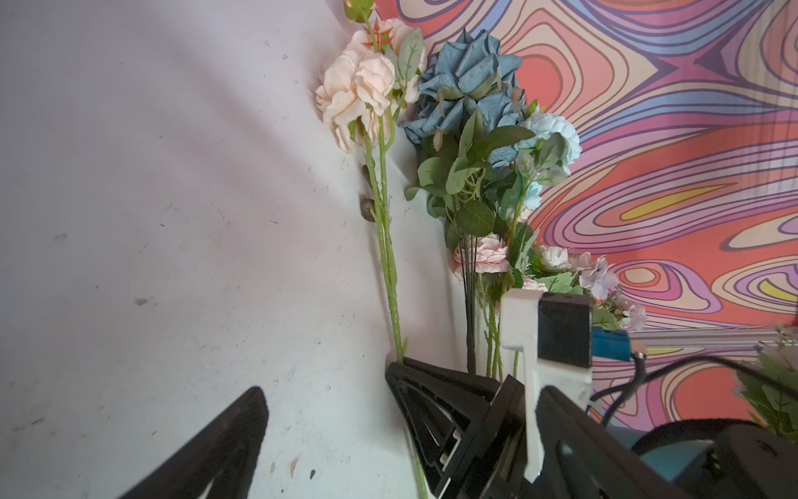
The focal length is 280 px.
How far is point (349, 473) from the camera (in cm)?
18.2
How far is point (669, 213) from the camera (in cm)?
50.0
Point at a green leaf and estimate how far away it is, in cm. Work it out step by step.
Pixel: (475, 217)
Edge pixels: (462, 205), (489, 232)
Apparent span = √((489 − 462)² + (232 − 205)²) = 38 px
Real span ≈ 4.0 cm
Distance = focal length × real span / apparent span = 280 × 4.0 / 38 = 29.5 cm
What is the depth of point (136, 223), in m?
0.129
